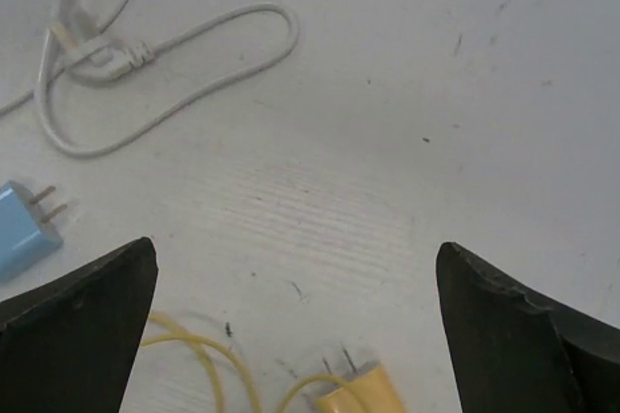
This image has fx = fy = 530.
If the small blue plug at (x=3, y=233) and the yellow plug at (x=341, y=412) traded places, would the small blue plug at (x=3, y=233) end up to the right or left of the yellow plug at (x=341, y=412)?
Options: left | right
right

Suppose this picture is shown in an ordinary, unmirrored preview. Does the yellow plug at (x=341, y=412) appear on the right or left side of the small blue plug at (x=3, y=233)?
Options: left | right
right

